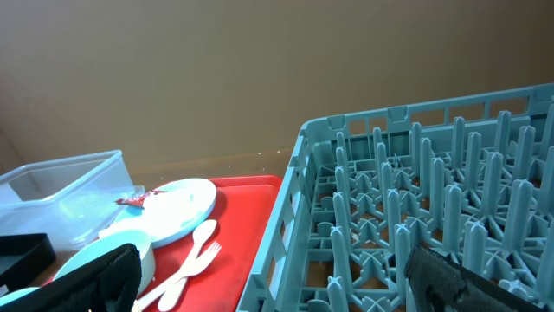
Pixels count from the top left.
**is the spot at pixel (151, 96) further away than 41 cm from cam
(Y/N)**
Y

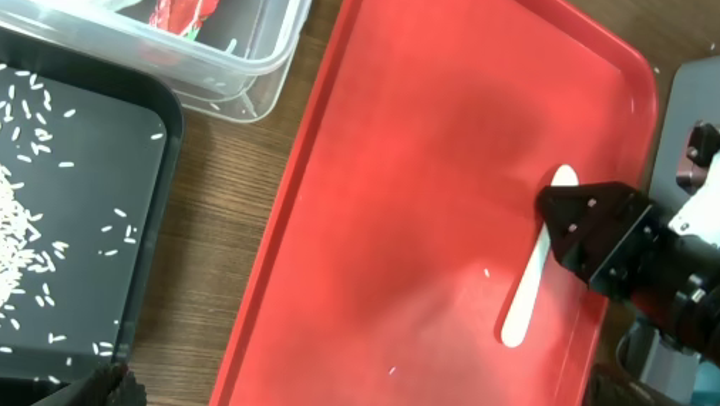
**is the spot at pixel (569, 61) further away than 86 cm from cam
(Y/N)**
N

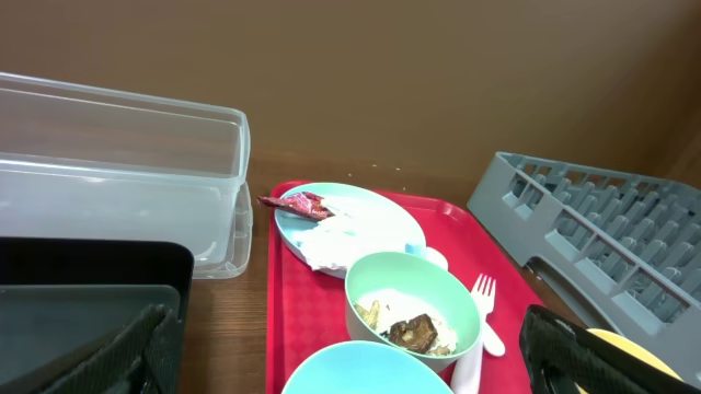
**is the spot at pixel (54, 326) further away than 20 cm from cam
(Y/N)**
Y

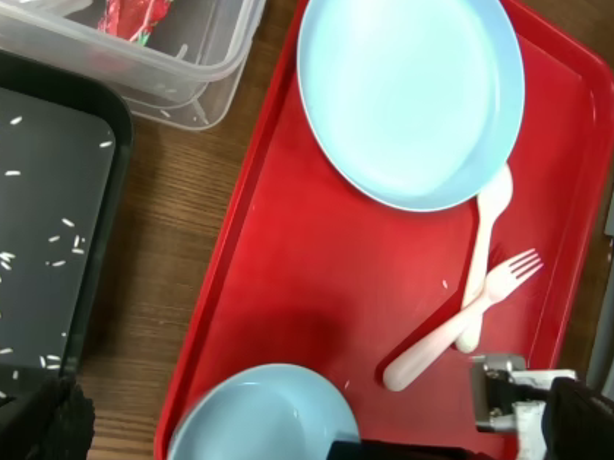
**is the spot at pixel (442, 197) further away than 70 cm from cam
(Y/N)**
N

